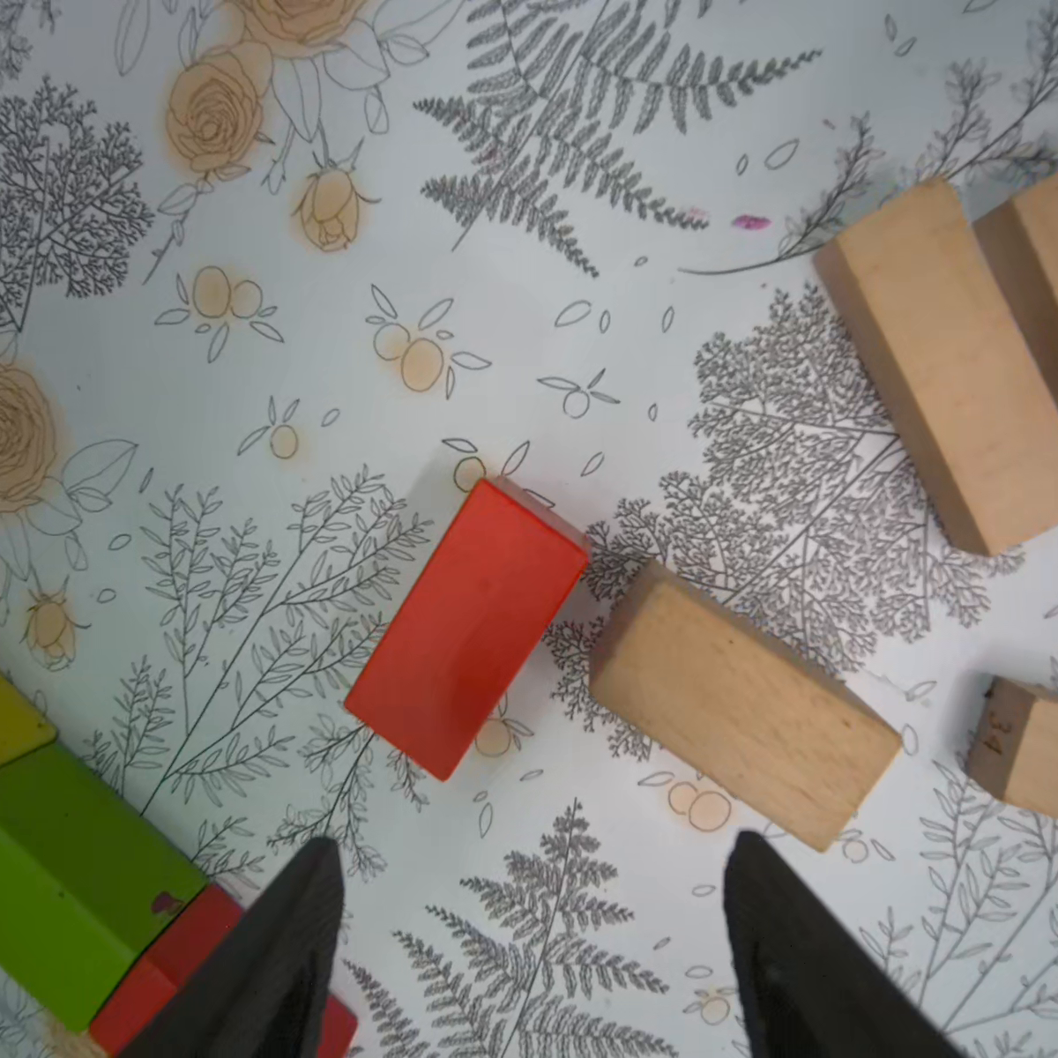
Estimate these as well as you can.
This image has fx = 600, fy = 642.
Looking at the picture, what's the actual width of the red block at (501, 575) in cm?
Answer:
2.9 centimetres
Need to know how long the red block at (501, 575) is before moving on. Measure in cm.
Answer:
6.1 centimetres
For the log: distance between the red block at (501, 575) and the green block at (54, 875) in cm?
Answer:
13.5 centimetres
